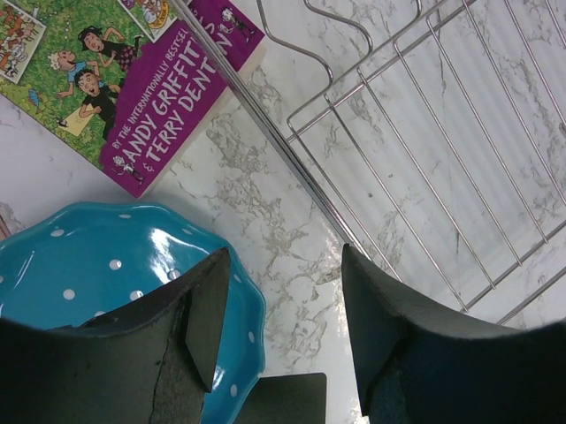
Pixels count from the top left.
Operator: On which side should I place a label so it stays clear of the colourful book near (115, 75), right or left?
A: right B: left
Robot: A
Operator: If we cropped this photo down to only its right half, would the part of the blue plate near (93, 258) still be in it?
A: yes B: no
Robot: B
Operator: Would the colourful book mostly fit inside a crop of the image's right half?
A: no B: yes
Robot: A
